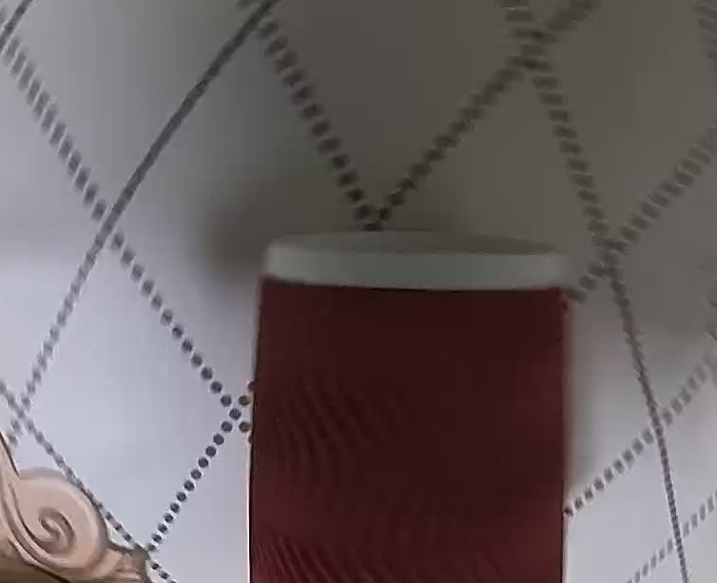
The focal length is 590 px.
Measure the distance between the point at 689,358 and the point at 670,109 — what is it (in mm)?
89

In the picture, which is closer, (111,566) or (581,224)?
(581,224)

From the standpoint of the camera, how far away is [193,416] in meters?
0.17

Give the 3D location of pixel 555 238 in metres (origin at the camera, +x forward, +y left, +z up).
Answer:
(0.168, -0.058, 0.018)

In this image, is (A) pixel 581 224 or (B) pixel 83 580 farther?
(B) pixel 83 580

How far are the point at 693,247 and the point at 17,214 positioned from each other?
0.21 m

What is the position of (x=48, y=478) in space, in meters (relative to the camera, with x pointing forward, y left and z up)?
(0.176, 0.110, -0.056)

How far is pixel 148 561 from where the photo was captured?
0.620 feet

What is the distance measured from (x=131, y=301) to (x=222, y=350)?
0.03m

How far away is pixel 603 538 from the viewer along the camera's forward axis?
0.21 meters

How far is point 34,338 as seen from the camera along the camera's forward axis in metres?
0.16

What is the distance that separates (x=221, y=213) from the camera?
6.25 inches

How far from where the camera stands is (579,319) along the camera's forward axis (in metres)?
0.18

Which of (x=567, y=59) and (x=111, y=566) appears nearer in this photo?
(x=567, y=59)

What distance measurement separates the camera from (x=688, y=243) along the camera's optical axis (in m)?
0.17

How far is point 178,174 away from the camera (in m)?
0.15

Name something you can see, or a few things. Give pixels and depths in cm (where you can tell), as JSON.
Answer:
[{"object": "dark red ribbed paper cup", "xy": [409, 495]}, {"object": "flowered tablecloth", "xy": [76, 181], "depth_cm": 15.1}]

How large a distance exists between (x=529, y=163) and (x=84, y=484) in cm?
17.4
